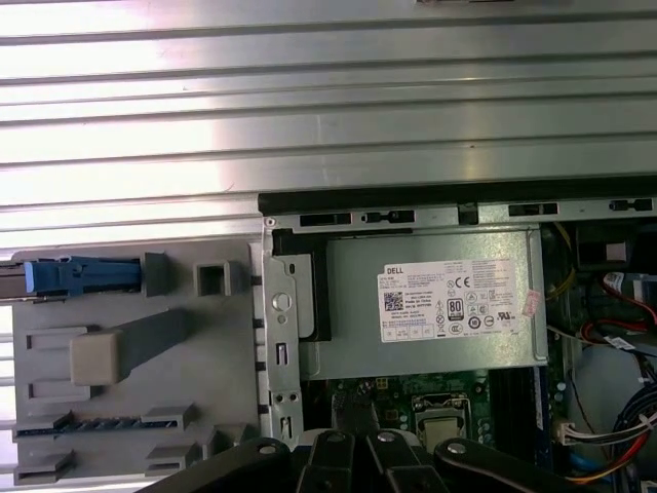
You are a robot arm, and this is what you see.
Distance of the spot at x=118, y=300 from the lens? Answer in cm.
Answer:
Close to 37 cm.
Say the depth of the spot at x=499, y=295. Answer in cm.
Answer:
22 cm, roughly.
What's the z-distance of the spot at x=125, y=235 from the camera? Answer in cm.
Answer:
Roughly 38 cm.
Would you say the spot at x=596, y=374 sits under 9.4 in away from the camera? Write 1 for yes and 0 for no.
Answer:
0
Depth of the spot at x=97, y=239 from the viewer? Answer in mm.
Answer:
I'd estimate 377 mm.
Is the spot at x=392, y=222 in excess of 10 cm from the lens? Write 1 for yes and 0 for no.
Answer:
1
